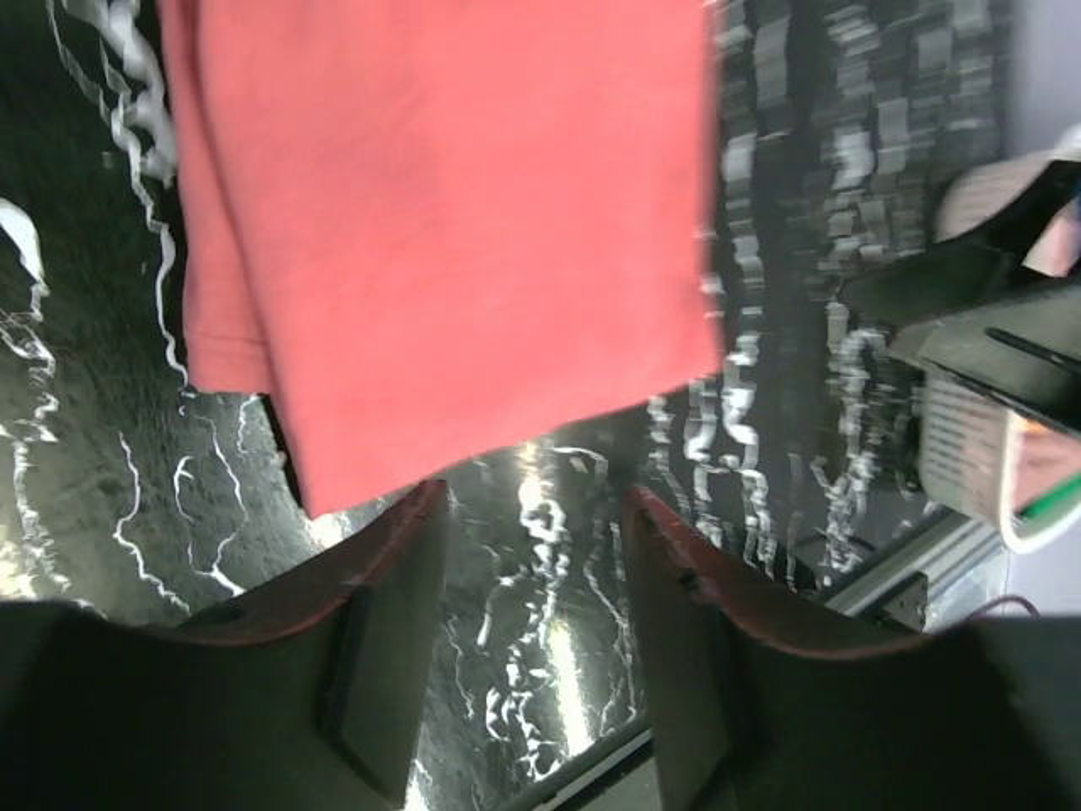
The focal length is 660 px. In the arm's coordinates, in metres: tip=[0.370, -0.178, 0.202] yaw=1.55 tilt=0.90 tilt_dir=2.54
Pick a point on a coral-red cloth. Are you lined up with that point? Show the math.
Coral-red cloth: pixel (448, 206)
Going straight down, the gripper lands at: (331, 413)
Gap right in the image: about 0.050 m
Gap up in the image: about 0.087 m
Image right, in the arm's axes = (cos(yaw), sin(yaw)) = (cos(1.55), sin(1.55)) = (0.021, 1.000)
Image up, in the arm's axes = (-sin(yaw), cos(yaw)) = (-1.000, 0.021)
Move = gap right * image right + gap up * image up = 0.050 * (0.021, 1.000) + 0.087 * (-1.000, 0.021) = (-0.086, 0.052) m
New position = tip + move = (0.370, -0.178) + (-0.086, 0.052) = (0.284, -0.126) m
Length of the move = sqrt((-0.086)^2 + 0.052^2) = 0.100 m
Lined up (within 0.02 m)? 0.100 >= 0.02, so no
